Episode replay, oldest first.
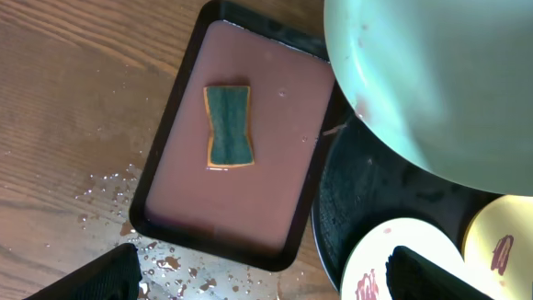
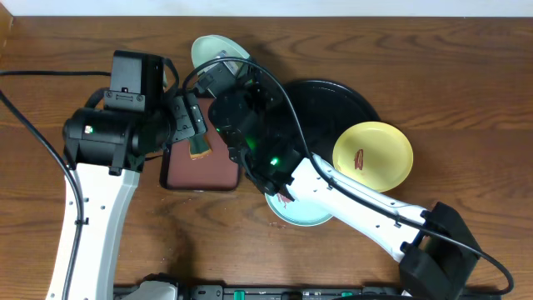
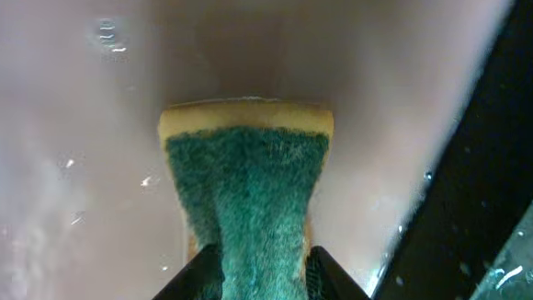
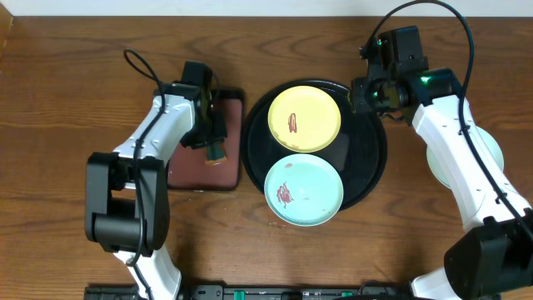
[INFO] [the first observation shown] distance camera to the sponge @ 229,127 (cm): 35
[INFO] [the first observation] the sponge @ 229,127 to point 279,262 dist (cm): 17
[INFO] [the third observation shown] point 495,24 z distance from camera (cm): 10
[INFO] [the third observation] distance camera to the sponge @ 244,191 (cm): 9
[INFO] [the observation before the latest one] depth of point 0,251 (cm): 11
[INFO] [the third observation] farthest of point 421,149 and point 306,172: point 421,149
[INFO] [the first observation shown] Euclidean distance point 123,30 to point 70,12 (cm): 6
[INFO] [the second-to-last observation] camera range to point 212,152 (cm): 9
